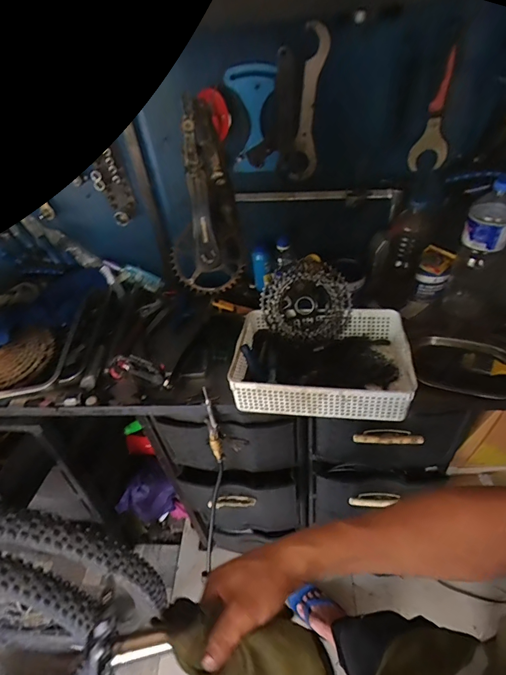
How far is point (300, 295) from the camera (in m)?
0.840
